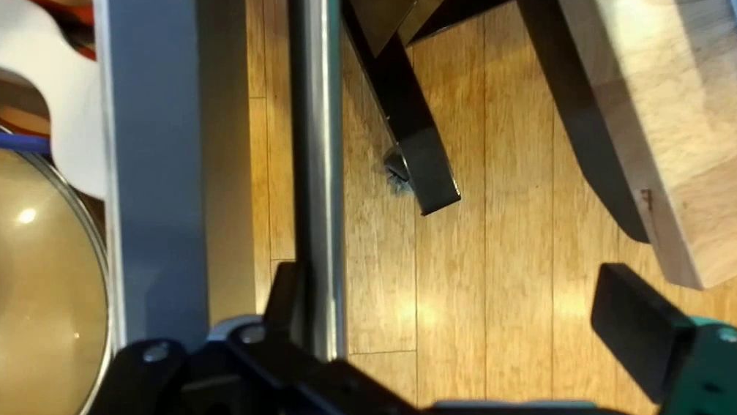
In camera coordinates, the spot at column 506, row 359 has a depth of 104.8 cm.
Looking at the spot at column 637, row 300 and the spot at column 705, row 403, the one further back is the spot at column 637, row 300.
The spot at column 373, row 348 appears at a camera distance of 100.4 cm.
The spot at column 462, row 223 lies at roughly 103.4 cm from the camera.
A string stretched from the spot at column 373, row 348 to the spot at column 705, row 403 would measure 94.5 cm.
